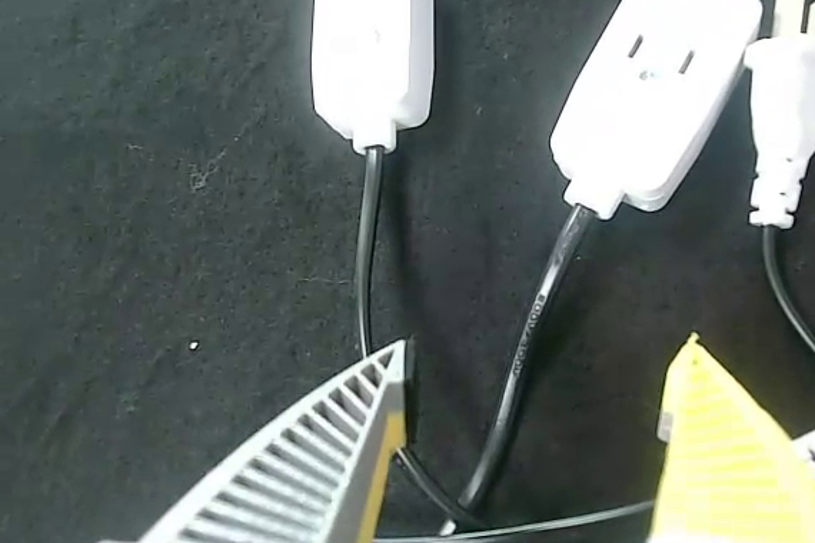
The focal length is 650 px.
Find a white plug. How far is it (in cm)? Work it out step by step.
Location: (659, 75)
Edge pixels: (586, 62), (712, 125)
Apparent span = √((712 - 586)² + (125 - 62)²) = 141 px
Physical span ≈ 3.1 cm
Depth = focal length · physical span / apparent span = 650 · 3.1 / 141 = 14.3 cm
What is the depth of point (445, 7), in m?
0.186
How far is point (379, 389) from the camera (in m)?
0.109
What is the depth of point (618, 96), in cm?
14.5
